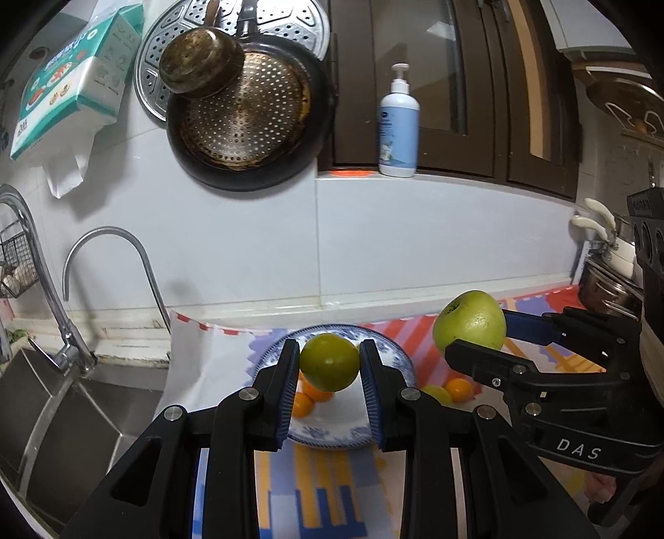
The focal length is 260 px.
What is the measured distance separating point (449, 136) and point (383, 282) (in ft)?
0.983

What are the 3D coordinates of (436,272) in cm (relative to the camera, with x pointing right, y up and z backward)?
(19.0, 1.6, -42.1)

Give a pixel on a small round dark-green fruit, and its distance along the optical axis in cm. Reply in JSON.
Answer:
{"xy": [330, 361], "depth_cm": 11.4}

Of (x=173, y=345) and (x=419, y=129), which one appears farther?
(x=419, y=129)

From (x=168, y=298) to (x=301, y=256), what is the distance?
245 millimetres

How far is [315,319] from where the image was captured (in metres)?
0.414

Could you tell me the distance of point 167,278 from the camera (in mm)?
362

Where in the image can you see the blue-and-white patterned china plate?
(398,361)

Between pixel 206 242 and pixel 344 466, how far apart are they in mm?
345

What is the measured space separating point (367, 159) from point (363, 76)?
5.89 inches

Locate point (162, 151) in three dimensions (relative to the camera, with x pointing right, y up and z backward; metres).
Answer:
(-0.236, 0.185, -0.271)

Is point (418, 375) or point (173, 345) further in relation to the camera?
point (418, 375)

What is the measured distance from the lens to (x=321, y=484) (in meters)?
0.197

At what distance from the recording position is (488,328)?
0.127 metres

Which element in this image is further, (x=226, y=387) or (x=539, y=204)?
(x=539, y=204)

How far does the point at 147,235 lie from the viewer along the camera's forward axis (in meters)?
0.324

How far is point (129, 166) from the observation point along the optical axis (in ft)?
0.876

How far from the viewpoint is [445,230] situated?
385 millimetres

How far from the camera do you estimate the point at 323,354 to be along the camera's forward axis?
115 mm
